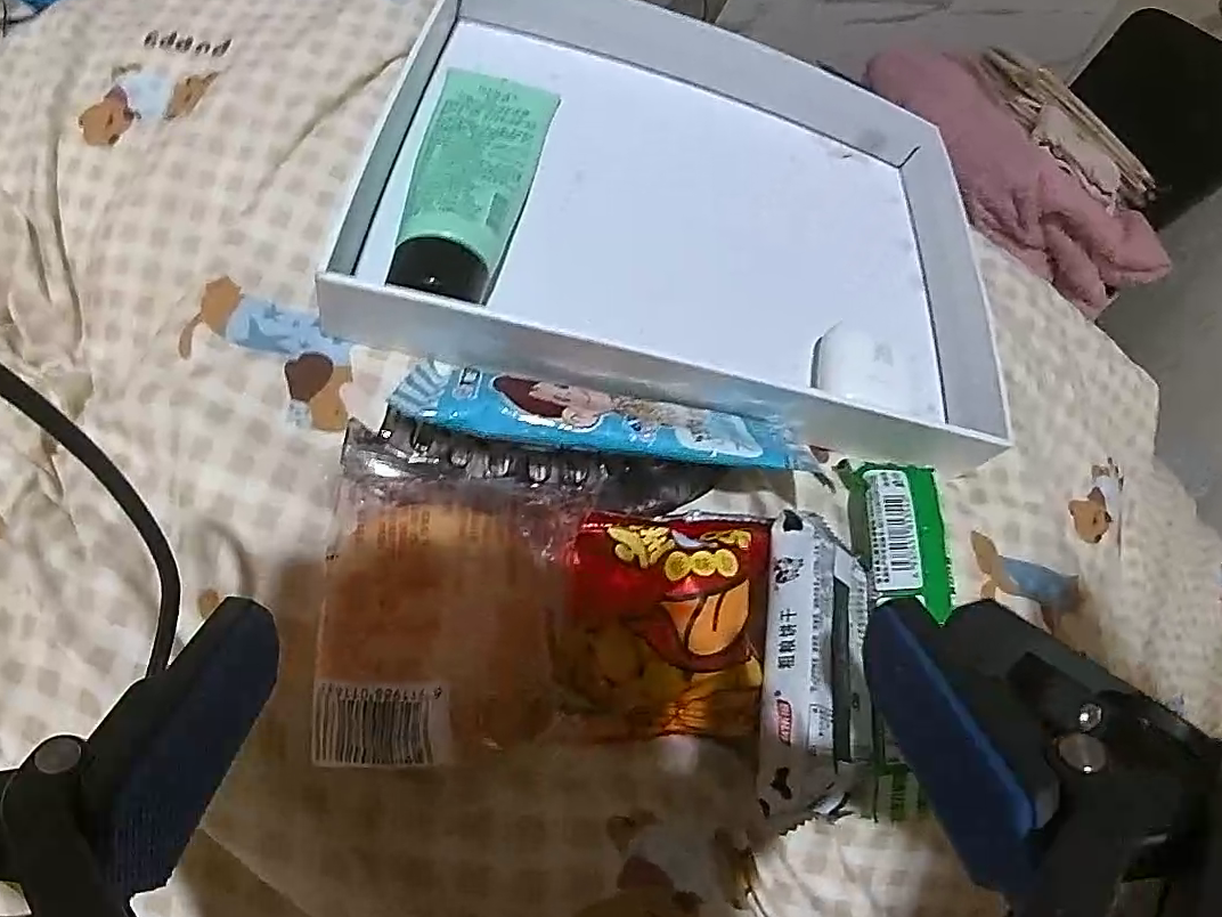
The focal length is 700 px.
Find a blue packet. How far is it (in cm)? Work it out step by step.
Location: (463, 399)
Edge pixels: (396, 388), (814, 462)
Size in the image = sqrt((814 - 396)^2 + (462 - 388)^2) = 424 px
Real size: about 13.1 cm
Distance from the camera = focal length * real size / size in the image = 700 * 13.1 / 424 = 21.6 cm
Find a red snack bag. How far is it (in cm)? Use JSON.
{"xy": [659, 635], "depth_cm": 17.6}
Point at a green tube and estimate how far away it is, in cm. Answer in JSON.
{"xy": [488, 127], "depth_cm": 26.3}
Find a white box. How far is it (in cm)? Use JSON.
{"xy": [723, 203], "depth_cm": 29.4}
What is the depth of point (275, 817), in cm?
13.6
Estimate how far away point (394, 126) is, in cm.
24.4
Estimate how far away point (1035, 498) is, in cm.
24.6
